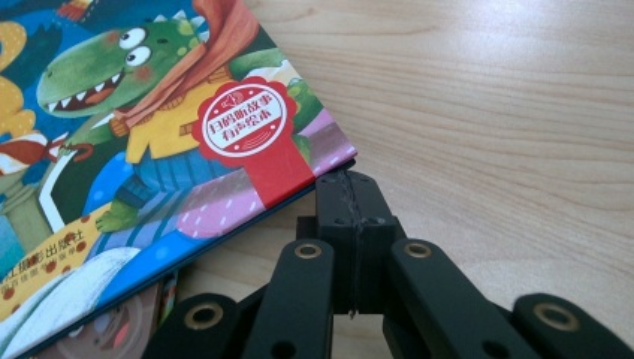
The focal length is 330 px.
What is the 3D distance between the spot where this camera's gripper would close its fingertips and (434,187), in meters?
0.038

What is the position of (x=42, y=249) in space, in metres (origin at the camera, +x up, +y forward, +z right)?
(-0.023, 0.107, -0.091)

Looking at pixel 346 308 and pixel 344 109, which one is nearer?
pixel 346 308

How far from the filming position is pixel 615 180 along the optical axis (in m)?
0.113

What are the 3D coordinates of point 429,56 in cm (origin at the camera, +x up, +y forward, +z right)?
(5.7, 15.0, 5.3)

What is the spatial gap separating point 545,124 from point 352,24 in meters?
0.101

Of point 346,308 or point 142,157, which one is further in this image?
point 142,157

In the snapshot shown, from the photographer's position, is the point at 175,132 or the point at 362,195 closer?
the point at 362,195

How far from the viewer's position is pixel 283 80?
11.5cm

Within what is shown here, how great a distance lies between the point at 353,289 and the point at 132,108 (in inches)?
3.92

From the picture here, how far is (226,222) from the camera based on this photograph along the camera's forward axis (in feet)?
0.319

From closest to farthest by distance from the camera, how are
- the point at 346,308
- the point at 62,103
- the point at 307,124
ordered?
the point at 346,308
the point at 307,124
the point at 62,103

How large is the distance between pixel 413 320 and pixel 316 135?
5.8 centimetres

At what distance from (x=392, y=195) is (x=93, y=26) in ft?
0.543

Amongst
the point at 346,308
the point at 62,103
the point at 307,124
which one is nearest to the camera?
the point at 346,308

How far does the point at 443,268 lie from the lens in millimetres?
64

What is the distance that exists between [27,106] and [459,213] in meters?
0.167

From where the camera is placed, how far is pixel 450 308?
5.2 centimetres

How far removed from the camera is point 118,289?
98mm

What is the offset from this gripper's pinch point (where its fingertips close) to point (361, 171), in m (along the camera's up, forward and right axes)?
(0.010, 0.019, 0.009)

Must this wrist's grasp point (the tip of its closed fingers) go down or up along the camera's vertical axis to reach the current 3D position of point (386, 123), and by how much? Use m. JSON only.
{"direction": "up", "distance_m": 0.030}

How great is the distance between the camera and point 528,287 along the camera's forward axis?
10.4cm

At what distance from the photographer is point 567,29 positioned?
0.143 m

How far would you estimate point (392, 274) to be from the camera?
6.9 cm

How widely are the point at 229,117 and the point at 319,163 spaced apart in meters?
0.035

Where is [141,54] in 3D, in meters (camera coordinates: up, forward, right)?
(0.054, 0.139, -0.075)

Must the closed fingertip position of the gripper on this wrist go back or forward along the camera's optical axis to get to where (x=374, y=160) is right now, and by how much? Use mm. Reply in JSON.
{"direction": "forward", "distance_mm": 20}
